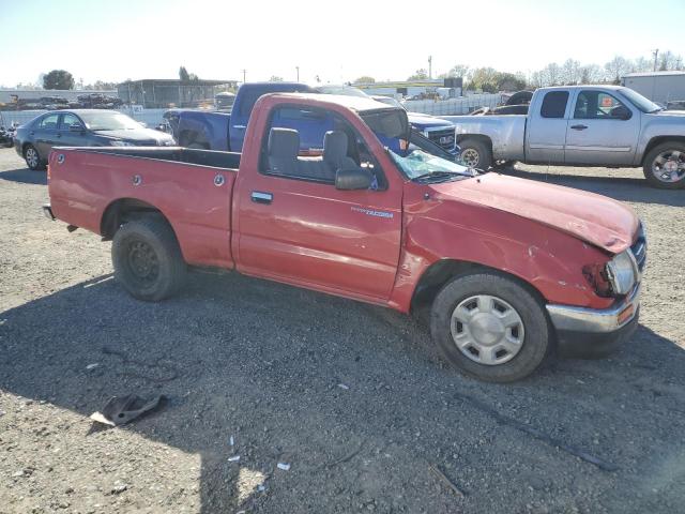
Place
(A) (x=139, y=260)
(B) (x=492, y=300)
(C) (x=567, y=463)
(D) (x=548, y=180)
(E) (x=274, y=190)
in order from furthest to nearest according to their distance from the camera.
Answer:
(D) (x=548, y=180) → (A) (x=139, y=260) → (E) (x=274, y=190) → (B) (x=492, y=300) → (C) (x=567, y=463)

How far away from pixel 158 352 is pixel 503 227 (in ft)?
8.73

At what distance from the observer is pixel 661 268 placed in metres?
5.75

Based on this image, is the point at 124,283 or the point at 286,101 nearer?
the point at 286,101

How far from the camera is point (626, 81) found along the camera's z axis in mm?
33438

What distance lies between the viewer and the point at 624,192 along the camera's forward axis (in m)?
10.1

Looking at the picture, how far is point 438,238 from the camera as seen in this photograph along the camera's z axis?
3.56 meters

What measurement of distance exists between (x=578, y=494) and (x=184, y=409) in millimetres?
2251

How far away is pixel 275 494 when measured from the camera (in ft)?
8.60

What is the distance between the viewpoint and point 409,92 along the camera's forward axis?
53.9 metres

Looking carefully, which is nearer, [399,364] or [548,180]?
[399,364]

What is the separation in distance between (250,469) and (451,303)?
1.64 meters

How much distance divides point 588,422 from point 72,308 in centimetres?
434

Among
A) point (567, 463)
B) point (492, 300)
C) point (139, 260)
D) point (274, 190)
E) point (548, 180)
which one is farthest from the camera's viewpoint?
point (548, 180)

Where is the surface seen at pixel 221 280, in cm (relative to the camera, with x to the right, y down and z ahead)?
(-128, 24, 567)

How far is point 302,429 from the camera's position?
3119 millimetres

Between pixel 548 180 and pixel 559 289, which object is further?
pixel 548 180

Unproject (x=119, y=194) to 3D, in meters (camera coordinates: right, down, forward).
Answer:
(-2.01, -0.56, 4.83)

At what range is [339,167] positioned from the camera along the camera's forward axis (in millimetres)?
4031

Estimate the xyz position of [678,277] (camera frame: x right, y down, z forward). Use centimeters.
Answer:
(341, 21, 545)

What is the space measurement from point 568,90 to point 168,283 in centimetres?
938

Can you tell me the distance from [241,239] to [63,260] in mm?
3249

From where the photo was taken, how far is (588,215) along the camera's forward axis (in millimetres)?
3691
